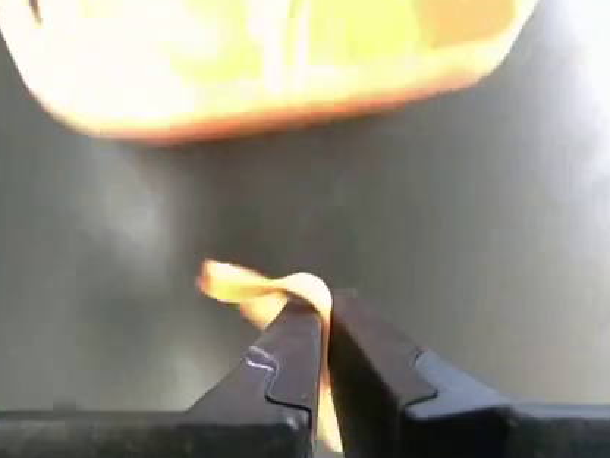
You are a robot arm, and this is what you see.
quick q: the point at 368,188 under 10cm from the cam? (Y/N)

N.

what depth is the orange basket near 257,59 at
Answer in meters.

Approximately 0.18m.

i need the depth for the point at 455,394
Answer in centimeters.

Maybe 6cm.

